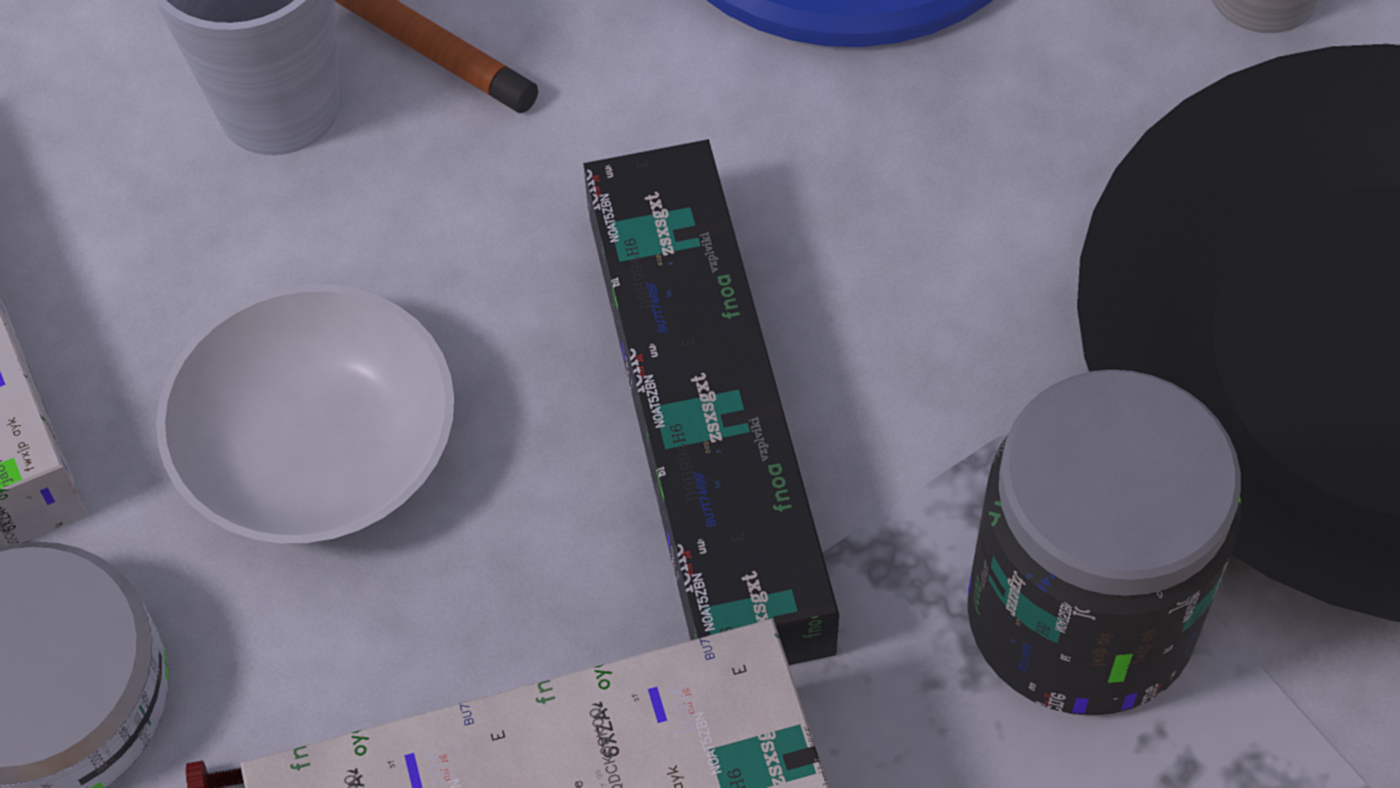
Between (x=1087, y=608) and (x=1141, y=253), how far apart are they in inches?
7.48

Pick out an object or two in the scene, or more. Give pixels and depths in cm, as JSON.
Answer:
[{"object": "bowl", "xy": [305, 413], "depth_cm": 86.5}, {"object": "bolt", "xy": [211, 780], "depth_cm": 79.2}]

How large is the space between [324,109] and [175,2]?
0.224 ft

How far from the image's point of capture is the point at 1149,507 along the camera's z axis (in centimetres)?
72.7

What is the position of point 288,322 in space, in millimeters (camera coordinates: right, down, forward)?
(-146, -25, 869)

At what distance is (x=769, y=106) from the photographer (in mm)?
933

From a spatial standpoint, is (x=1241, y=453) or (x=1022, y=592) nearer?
(x=1022, y=592)

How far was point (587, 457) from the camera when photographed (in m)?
0.86

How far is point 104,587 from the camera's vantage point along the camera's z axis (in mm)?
798

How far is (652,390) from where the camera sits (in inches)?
32.74

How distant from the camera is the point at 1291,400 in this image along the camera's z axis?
0.86m

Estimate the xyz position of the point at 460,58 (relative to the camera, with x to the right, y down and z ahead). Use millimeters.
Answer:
(-91, -128, 932)

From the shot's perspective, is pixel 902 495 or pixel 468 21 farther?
pixel 468 21

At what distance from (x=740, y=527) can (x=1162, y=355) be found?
0.559 feet

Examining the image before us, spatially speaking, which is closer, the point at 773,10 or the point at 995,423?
the point at 995,423

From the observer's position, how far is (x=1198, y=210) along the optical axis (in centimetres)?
89.3

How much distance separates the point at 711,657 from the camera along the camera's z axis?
0.75m

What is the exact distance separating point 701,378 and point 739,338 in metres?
0.02
